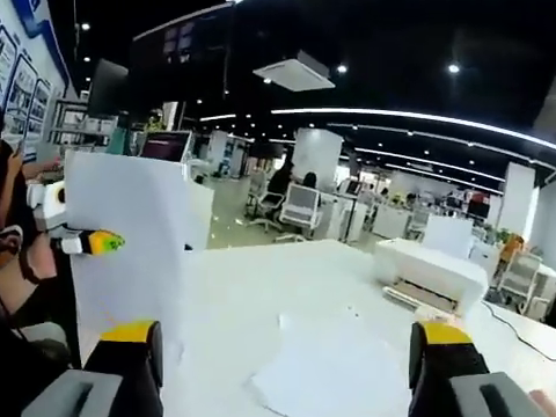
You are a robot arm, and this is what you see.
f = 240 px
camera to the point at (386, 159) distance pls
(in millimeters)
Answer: about 5339 mm
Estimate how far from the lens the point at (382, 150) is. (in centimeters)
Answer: about 567.8 cm
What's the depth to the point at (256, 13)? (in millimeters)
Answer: about 2108 mm
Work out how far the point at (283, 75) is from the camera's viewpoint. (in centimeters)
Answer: about 322.1 cm
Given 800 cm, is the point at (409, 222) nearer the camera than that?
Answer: yes
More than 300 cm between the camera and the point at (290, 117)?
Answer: yes
